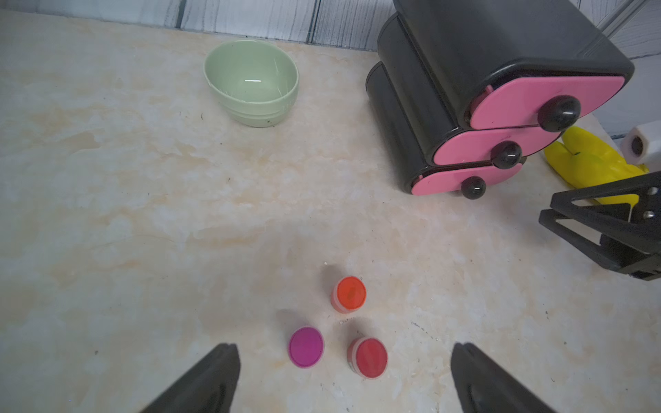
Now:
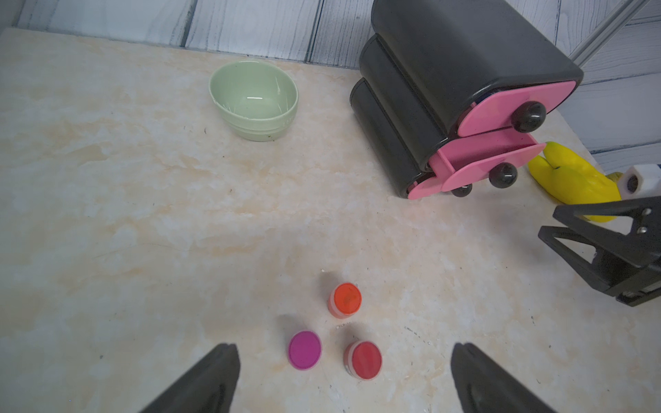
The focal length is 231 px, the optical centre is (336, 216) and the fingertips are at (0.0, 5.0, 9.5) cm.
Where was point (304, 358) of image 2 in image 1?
[306, 355]
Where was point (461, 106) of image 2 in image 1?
[473, 89]
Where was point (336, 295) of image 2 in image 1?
[339, 289]
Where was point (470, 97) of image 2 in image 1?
[485, 79]
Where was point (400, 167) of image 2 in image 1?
[408, 156]
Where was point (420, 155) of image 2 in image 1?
[428, 144]
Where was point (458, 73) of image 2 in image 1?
[473, 53]
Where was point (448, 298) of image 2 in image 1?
[457, 292]
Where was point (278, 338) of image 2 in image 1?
[278, 334]
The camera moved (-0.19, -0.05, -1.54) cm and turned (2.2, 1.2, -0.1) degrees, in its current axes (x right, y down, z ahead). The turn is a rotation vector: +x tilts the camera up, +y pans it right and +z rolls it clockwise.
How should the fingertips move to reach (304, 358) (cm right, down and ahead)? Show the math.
Match in image 1: (306, 355)
Lens distortion: small
Corrected for the turn = (306, 355) rotated by (-2.2, -1.2, 0.1) degrees = (300, 368)
Disparity in y = 368 - 358 = 10 px
Pixels from centre = 368 - 216 = 152 px
Depth = (focal length * move down - pixels from centre * move ahead) / disparity = (231 * (-0.05) - 152 * (-1.54)) / 10 = (-11.55 - (-234.08)) / 10 = 222.53 / 10 = 22.3 cm
Right of the camera ≈ -3.1 cm
Down from the camera ≈ 12.8 cm
Offset = (right, down, depth) - fingertips = (-3.1, 12.8, 22.3) - (0.0, 5.0, 9.5) = (-3.1, 7.8, 12.8) cm
Between the fingers? no
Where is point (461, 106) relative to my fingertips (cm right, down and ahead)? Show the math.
Match in image 1: (473, 89)
Lens distortion: small, but non-square pixels can throw off triangulation
Depth by eye ≈ 22.4 cm
Right of the camera ≈ 12.0 cm
Down from the camera ≈ -10.0 cm
Offset = (right, down, depth) - fingertips = (12.0, -10.0, 22.4) - (0.0, 5.0, 9.5) = (12.0, -15.0, 12.9) cm
Between the fingers? no
